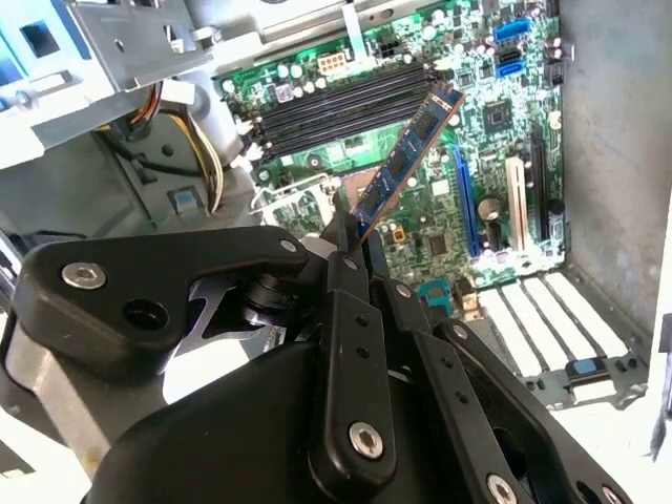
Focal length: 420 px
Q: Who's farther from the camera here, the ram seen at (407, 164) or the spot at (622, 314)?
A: spot at (622, 314)
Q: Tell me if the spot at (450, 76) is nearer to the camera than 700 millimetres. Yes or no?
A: yes
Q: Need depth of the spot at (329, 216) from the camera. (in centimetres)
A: 35.4
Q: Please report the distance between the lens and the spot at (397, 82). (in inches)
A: 11.9
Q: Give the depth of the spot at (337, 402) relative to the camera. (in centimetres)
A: 6.8
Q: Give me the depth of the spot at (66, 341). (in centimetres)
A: 6.5
